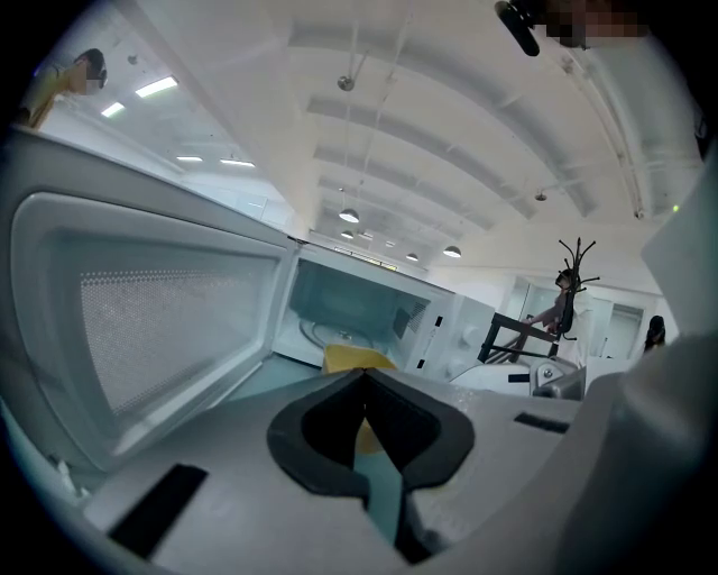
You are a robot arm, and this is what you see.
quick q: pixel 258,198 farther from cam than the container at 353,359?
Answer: yes
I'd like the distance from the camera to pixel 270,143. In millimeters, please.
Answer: around 2148 millimeters
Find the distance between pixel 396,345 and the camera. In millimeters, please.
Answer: around 439 millimeters
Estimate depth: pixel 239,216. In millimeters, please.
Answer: around 139 millimeters
